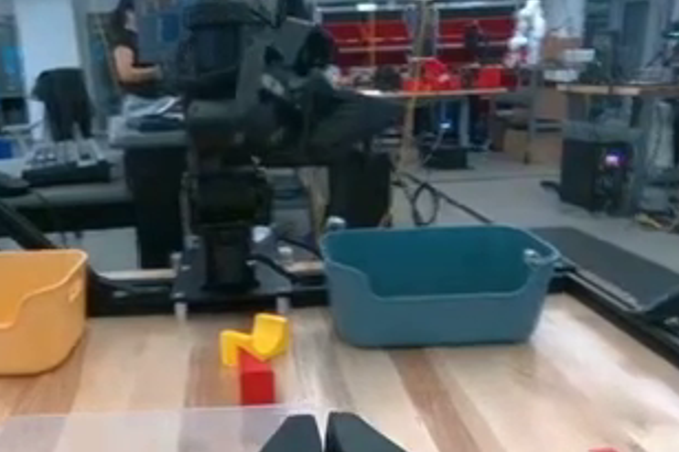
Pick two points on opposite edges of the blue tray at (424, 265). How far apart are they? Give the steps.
Physical size ≈ 19.2 cm
Opposite edges: (328, 290), (548, 283)
Size in the image = sqrt((548 - 328)^2 + (290 - 283)^2) = 220 px
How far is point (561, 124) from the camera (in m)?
4.251
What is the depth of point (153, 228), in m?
1.182
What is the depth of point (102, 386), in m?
0.577
